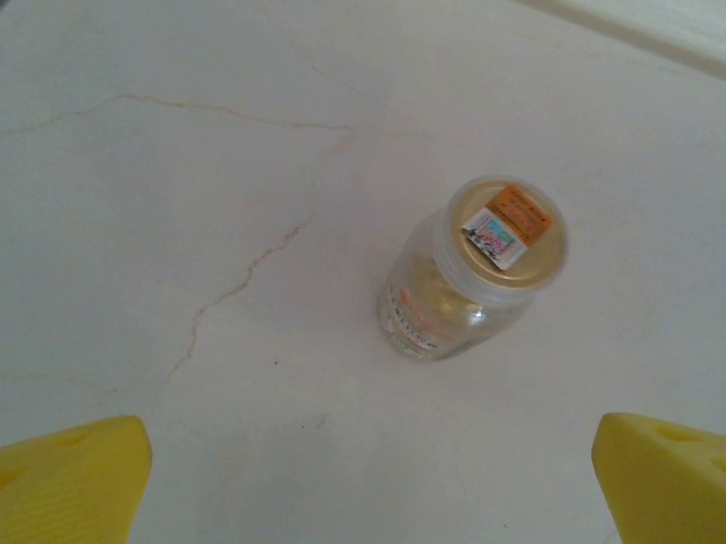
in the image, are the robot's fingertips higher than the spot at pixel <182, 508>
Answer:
Yep.
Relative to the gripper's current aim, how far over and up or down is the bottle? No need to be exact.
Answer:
Roughly 1 in right and 1 in up.
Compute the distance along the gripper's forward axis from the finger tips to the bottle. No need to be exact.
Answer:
Roughly 2 in ahead of the tips.
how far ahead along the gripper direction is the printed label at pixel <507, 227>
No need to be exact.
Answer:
2 in ahead.
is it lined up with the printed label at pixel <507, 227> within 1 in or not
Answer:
Nope
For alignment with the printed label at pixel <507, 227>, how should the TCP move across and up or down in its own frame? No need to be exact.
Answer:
Move the gripper 2 in right and 1 in up.
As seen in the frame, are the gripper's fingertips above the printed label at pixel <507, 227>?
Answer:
Nope.
